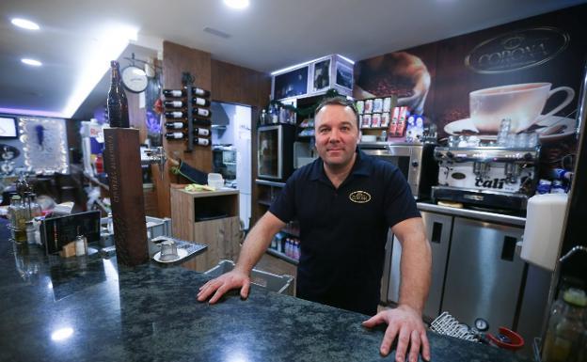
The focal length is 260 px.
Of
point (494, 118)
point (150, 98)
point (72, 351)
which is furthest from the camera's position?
point (150, 98)

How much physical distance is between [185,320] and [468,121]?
10.2ft

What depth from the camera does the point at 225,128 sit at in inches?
203

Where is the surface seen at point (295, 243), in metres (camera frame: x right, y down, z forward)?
(0.03, 0.89, 3.64)

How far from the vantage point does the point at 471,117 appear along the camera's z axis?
2.69 metres

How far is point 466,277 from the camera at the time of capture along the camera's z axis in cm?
218

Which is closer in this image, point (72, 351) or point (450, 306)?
point (72, 351)

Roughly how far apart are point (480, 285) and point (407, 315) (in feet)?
6.38

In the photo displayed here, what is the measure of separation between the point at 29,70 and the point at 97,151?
1.87m

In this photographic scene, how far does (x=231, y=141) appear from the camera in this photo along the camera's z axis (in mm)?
4961

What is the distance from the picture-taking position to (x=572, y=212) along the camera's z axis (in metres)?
0.94

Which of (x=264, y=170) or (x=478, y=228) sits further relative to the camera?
(x=264, y=170)

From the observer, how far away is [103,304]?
29.7 inches

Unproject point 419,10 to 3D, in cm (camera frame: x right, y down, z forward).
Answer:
(111, -151, 229)

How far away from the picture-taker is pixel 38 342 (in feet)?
1.96

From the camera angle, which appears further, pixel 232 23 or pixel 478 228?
pixel 232 23

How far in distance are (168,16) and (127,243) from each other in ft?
7.93

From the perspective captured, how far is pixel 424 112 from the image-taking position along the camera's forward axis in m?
3.02

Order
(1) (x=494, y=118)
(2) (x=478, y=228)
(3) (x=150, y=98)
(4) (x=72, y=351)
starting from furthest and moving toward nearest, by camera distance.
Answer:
(3) (x=150, y=98) > (1) (x=494, y=118) > (2) (x=478, y=228) > (4) (x=72, y=351)

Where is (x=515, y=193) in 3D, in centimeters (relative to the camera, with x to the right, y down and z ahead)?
(179, 10, 210)

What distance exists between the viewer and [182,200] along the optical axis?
9.29 feet

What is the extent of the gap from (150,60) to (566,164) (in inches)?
180

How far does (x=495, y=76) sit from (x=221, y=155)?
159 inches
